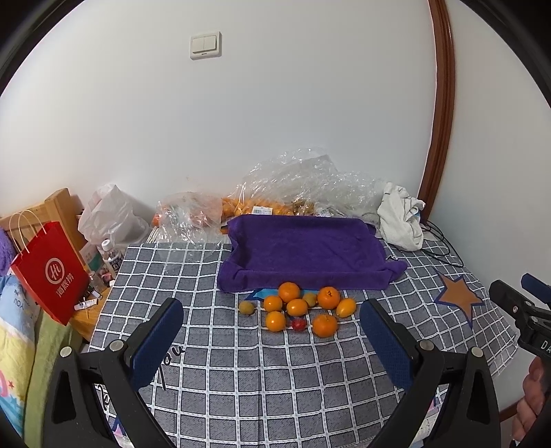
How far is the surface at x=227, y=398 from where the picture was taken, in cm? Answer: I'd estimate 23.3 cm.
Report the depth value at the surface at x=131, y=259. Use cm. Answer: 43.6 cm, roughly.
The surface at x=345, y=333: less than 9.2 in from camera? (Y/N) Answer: N
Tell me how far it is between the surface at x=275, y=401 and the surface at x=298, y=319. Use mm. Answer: It comes to 143 mm.
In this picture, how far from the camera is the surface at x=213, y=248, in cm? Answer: The surface at x=213, y=248 sits about 48.5 cm away.
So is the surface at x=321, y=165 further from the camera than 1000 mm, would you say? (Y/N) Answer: N
